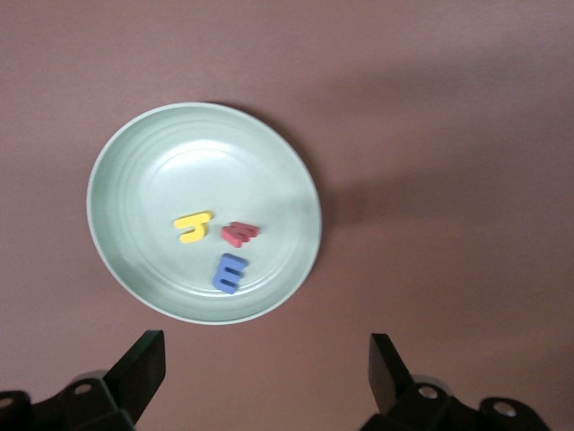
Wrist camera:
For this image, determine the depth of the green plate at pixel x=126, y=162.
A) 106.0 cm B) 29.2 cm C) 55.6 cm
Answer: B) 29.2 cm
I need to point straight at the green plate at pixel x=126, y=162. How much left/right, how much up/down?
A) 12.8 cm left / 9.9 cm up B) 12.8 cm right / 9.9 cm down C) 12.8 cm left / 9.9 cm down D) 12.8 cm right / 9.9 cm up
Answer: A) 12.8 cm left / 9.9 cm up
